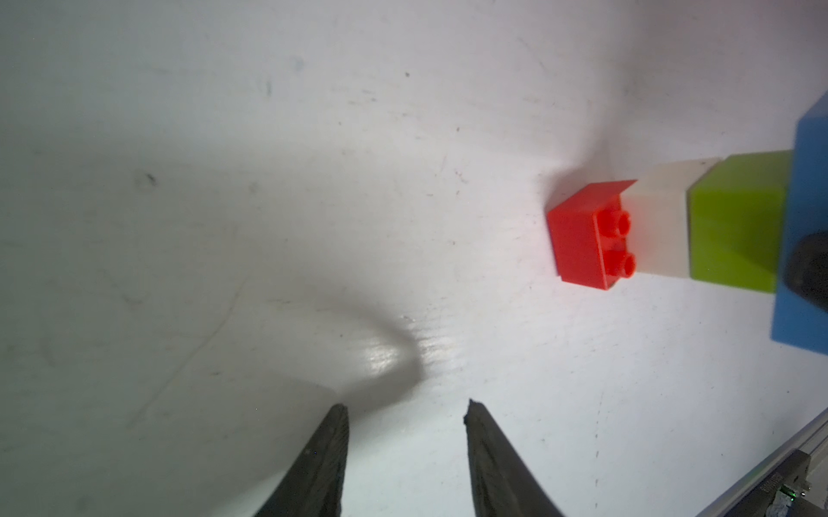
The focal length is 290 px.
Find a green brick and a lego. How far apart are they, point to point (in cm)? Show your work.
Green brick: pixel (737, 198), depth ~ 8.1 cm
Lego: pixel (591, 223), depth ~ 10.3 cm
Offset in the image plane ~ 2.8 cm
Depth offset = 10.3 - 8.1 = 2.2 cm
Total distance = sqrt(offset in the image plane**2 + depth offset**2) = sqrt(2.8**2 + 2.2**2) = 3.6 cm
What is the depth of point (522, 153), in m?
0.11
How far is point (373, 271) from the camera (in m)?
0.09
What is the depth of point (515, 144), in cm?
10.6
